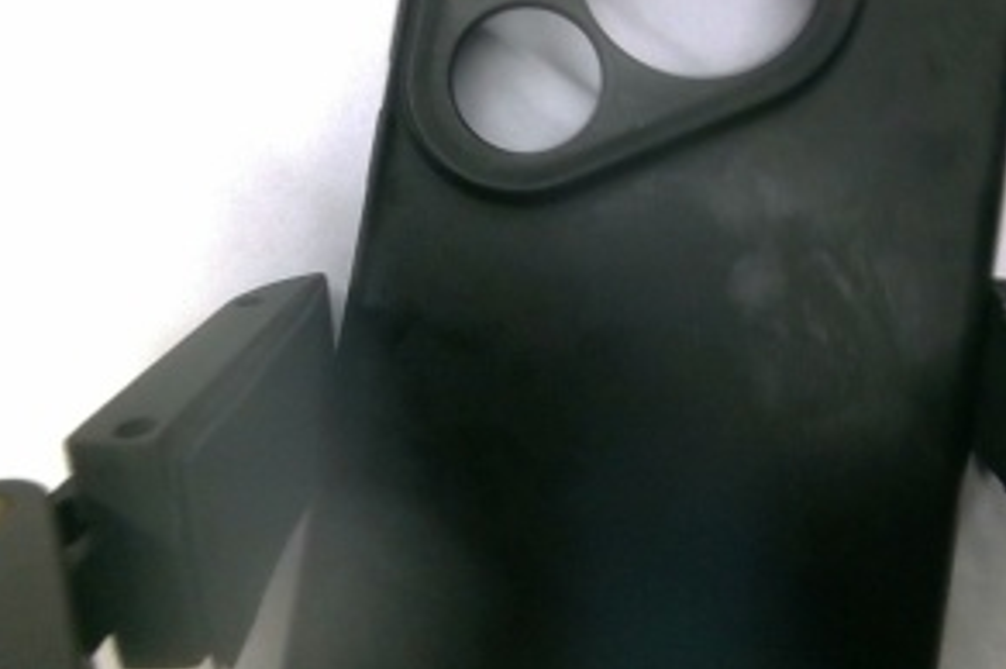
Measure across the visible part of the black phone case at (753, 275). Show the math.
Actual span ≈ 6.8 cm
Opposite edges: (366, 224), (988, 306)
Span in pixels = √((988 - 366)² + (306 - 224)²) = 627 px
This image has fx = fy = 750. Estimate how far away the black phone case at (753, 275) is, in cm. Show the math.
Depth = focal length × actual span / span in pixels = 750 × 6.8 / 627 = 8.1 cm
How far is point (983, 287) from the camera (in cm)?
8.0
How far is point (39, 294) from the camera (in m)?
0.106
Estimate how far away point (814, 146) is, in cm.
7.9
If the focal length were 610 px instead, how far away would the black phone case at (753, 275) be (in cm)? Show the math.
Depth = focal length × actual span / span in pixels = 610 × 6.8 / 627 = 6.6 cm
